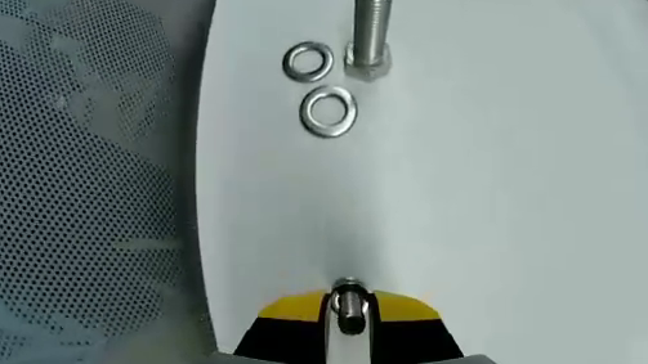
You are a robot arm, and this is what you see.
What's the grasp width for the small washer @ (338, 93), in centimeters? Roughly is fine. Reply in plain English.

The real width of the small washer @ (338, 93) is roughly 4 centimeters.

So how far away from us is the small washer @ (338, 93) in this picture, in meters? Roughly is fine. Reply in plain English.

From where the picture was taken, the small washer @ (338, 93) is about 0.17 meters away.

